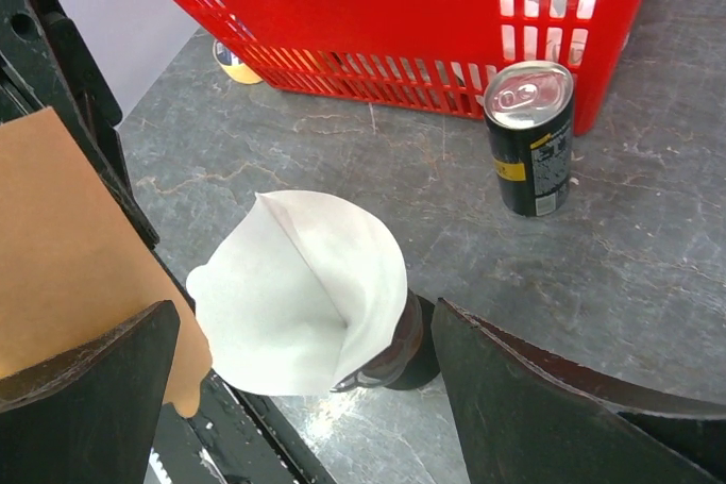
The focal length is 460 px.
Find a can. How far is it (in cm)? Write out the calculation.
Position in the image: (528, 96)
Edge pixels: (489, 138), (572, 138)
Apparent size = 572 - 489 = 83 px
Actual size ≈ 5.6 cm
Depth = focal length * actual size / apparent size = 460 * 5.6 / 83 = 31.0 cm
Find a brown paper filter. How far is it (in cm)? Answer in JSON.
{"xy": [2, 249], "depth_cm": 9.3}
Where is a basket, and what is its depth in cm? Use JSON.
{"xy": [388, 52], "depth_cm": 40.1}
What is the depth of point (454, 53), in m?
0.365
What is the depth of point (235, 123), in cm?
62.5
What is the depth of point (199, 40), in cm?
71.8
